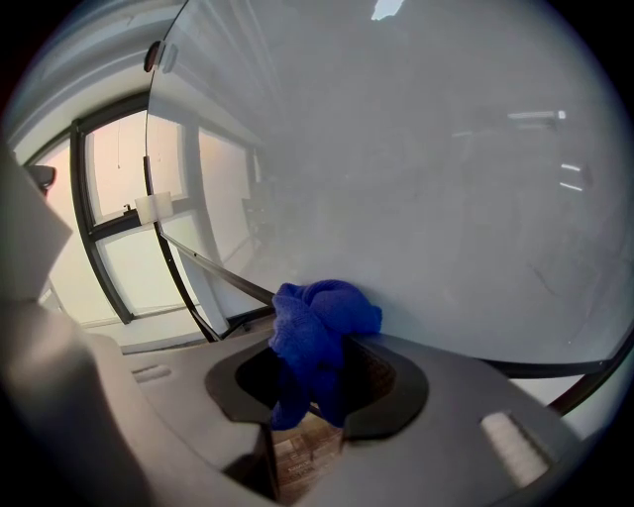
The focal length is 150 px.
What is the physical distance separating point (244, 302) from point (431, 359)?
1141 millimetres

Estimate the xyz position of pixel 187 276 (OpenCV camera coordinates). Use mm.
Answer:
(-786, 152, 733)

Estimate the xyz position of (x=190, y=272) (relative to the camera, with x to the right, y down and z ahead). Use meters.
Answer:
(-0.764, 0.127, 0.739)

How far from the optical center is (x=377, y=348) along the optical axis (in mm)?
68

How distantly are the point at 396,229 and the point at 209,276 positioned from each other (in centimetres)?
104.8

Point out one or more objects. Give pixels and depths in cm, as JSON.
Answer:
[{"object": "blue cloth", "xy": [320, 333], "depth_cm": 7.9}]

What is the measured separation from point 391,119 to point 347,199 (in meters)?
0.044

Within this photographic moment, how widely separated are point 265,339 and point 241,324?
3.706ft

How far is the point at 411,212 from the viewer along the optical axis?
62 millimetres

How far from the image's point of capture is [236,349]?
2.58 inches

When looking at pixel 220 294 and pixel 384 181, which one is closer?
pixel 384 181

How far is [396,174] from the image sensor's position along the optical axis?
5.9cm

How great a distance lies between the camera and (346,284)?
0.333 feet

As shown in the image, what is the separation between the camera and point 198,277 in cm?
77.5

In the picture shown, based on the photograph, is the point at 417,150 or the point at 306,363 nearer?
the point at 417,150

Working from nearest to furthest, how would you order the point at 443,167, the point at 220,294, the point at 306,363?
the point at 443,167, the point at 306,363, the point at 220,294

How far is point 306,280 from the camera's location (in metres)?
0.116

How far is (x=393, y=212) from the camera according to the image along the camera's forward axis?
6.6 centimetres
